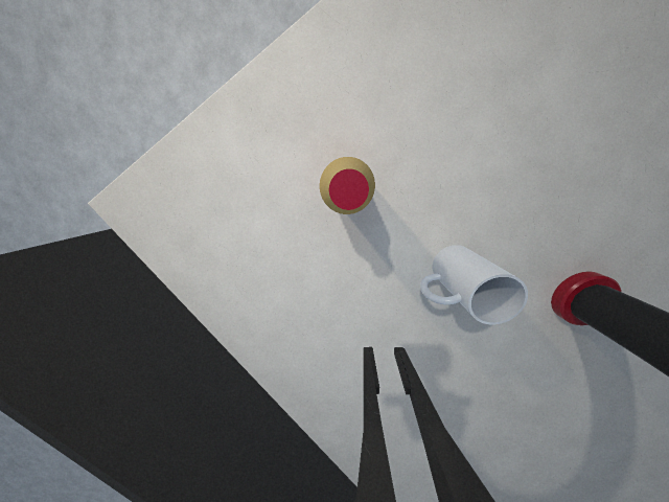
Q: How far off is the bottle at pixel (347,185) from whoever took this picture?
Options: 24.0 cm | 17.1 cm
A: 17.1 cm
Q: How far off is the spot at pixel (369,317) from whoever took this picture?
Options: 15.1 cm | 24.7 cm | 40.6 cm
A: 40.6 cm
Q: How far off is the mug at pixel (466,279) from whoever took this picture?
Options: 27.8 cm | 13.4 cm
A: 27.8 cm
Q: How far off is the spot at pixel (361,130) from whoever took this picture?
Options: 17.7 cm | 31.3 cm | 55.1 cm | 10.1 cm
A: 31.3 cm
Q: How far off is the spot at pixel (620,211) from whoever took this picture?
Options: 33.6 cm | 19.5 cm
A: 33.6 cm
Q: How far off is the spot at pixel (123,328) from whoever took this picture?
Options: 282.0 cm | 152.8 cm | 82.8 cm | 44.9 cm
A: 44.9 cm
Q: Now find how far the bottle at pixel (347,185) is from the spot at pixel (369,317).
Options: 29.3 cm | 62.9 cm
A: 29.3 cm
